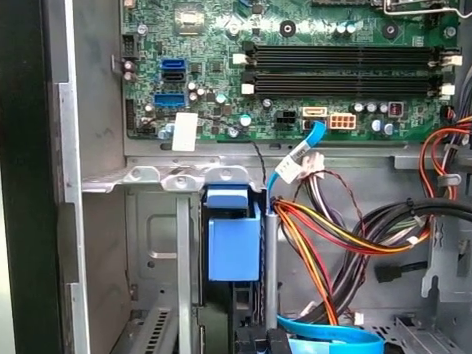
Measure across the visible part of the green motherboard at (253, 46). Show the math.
Actual size ≈ 24.6 cm
Endpoints: (124, 46), (456, 46)
Apparent size = 456 - 124 = 332 px
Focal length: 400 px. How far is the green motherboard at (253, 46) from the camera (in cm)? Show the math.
Distance from the camera = focal length · actual size / apparent size = 400 · 24.6 / 332 = 29.6 cm
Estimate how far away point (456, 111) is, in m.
0.300
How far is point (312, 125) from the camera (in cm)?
28.9
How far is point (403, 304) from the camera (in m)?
0.338
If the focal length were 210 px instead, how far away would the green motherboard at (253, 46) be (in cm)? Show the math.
Distance from the camera = focal length · actual size / apparent size = 210 · 24.6 / 332 = 15.6 cm
